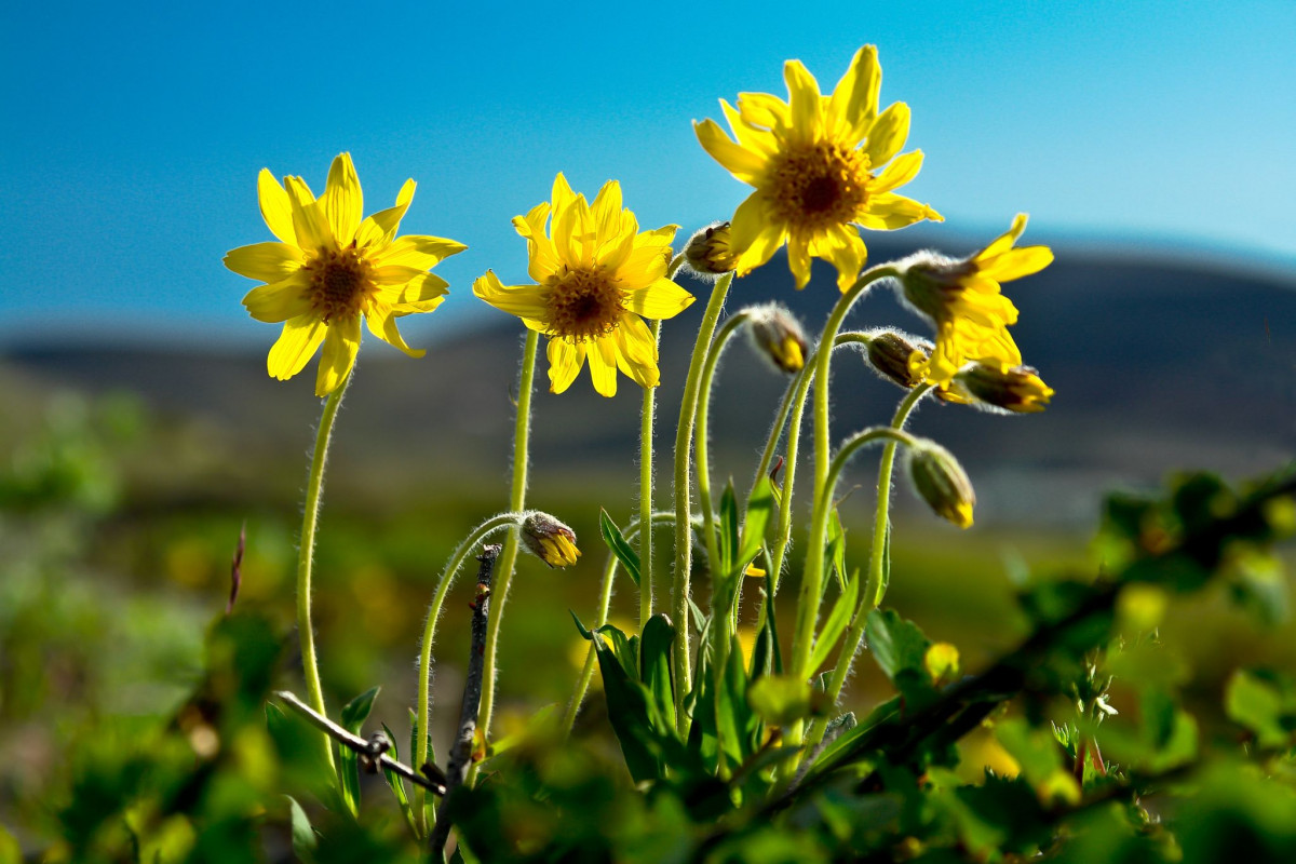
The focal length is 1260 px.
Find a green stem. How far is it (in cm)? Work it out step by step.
Pixel: (687, 499)
Edges: (679, 728), (726, 273)
Apparent size = √((726 − 679)² + (728 − 273)²) = 457 px
Physical size ≈ 9.0 cm
Depth = focal length × physical size / apparent size = 1260 × 9.0 / 457 = 24.8 cm
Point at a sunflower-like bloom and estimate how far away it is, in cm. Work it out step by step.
Pixel: (818, 170)
Edges: (743, 273), (873, 45)
Apparent size = √((873 − 743)² + (273 − 45)²) = 262 px
Physical size ≈ 5.2 cm
Depth = focal length × physical size / apparent size = 1260 × 5.2 / 262 = 25.0 cm
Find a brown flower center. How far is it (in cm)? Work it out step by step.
Pixel: (819, 186)
Edges: (773, 194), (869, 176)
Apparent size = √((869 − 773)² + (194 − 176)²) = 98 px
Physical size ≈ 1.9 cm
Depth = focal length × physical size / apparent size = 1260 × 1.9 / 98 = 24.4 cm
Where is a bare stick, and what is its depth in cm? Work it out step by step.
Pixel: (361, 744)
Edges: (274, 693), (445, 793)
Apparent size = √((445 − 274)² + (793 − 693)²) = 198 px
Physical size ≈ 3.2 cm
Depth = focal length × physical size / apparent size = 1260 × 3.2 / 198 = 20.4 cm
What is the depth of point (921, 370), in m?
0.253
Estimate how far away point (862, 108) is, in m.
0.250
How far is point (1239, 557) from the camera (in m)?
0.149
